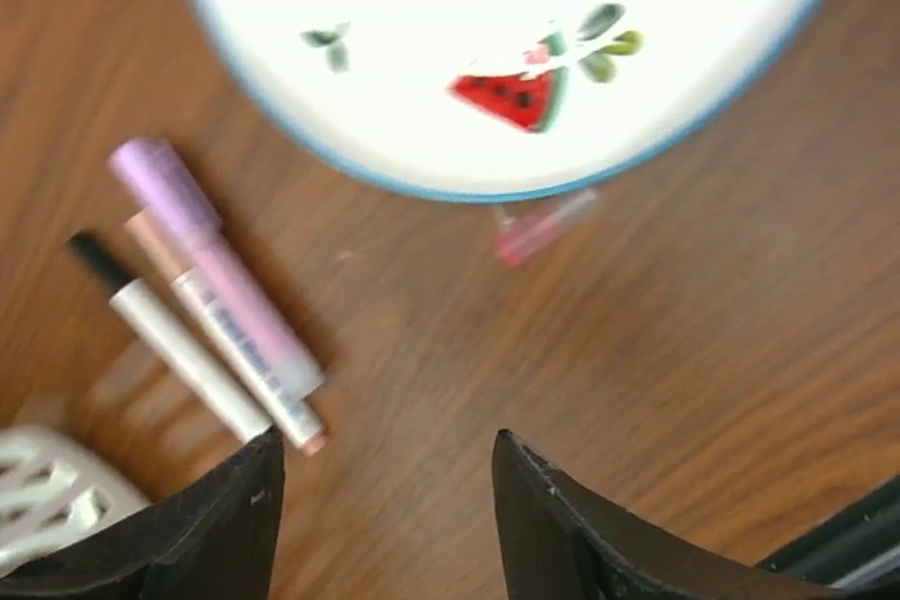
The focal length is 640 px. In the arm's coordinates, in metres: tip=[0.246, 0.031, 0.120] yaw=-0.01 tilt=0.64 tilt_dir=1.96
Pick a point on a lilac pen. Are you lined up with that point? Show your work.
Lilac pen: pixel (147, 167)
Where the gripper would land if lowered vertically: (466, 340)
Gap right in the picture: about -0.118 m
Gap up in the picture: about 0.065 m
Picture right, in the arm's axes = (cos(yaw), sin(yaw)) = (cos(-0.01), sin(-0.01)) = (1.000, -0.010)
Picture up, in the arm's axes = (-sin(yaw), cos(yaw)) = (0.010, 1.000)
Move = gap right * picture right + gap up * picture up = -0.118 * (1.000, -0.010) + 0.065 * (0.010, 1.000) = (-0.117, 0.066) m
New position = tip + move = (0.246, 0.031) + (-0.117, 0.066) = (0.129, 0.097) m
Length of the move = sqrt((-0.117)^2 + 0.066^2) = 0.134 m
Lined up (within 0.02 m)? 0.134 >= 0.02, so no
